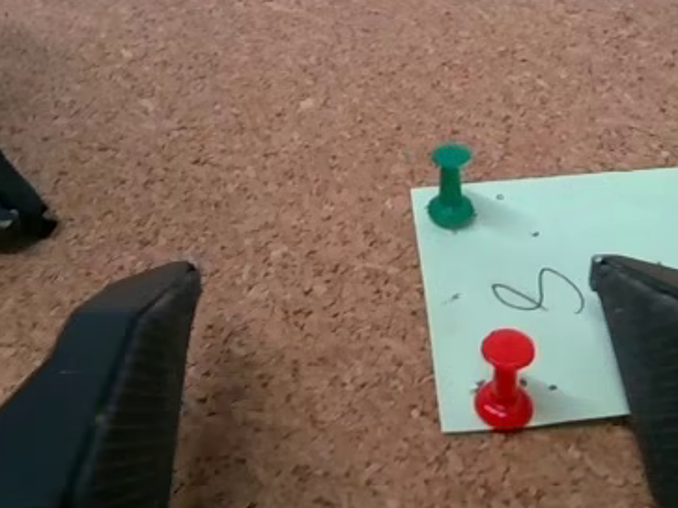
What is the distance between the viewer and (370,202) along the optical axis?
0.132 metres

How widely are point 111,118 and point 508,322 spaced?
0.315ft

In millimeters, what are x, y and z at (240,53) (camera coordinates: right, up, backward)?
(-24, 48, -171)

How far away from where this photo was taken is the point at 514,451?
0.317ft

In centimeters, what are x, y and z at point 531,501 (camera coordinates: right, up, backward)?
(2.4, -3.0, -9.2)

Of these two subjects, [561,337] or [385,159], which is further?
[385,159]

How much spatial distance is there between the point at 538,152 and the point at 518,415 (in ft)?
0.194

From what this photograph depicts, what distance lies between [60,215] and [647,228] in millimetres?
105

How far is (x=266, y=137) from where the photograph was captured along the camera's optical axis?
0.484 ft

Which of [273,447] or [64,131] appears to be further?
[64,131]

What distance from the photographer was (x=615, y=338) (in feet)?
0.341

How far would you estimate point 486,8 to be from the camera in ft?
0.587

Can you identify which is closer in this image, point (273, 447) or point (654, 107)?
point (273, 447)

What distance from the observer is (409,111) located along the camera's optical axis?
15.1cm

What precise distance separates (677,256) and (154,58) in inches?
4.83

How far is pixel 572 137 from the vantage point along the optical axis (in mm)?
141

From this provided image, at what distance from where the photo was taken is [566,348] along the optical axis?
0.107 m

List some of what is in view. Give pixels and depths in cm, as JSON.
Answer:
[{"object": "red pin", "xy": [503, 378], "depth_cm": 9.5}, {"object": "green pin", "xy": [451, 185], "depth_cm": 12.3}]
